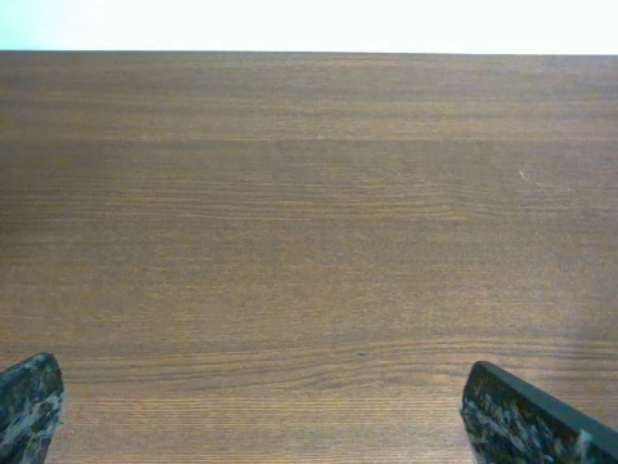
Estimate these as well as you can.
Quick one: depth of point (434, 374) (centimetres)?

39.3

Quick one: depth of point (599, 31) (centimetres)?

57.5

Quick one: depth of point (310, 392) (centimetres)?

37.3

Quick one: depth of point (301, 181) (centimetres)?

47.1

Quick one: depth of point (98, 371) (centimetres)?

35.9

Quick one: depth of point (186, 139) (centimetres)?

48.0

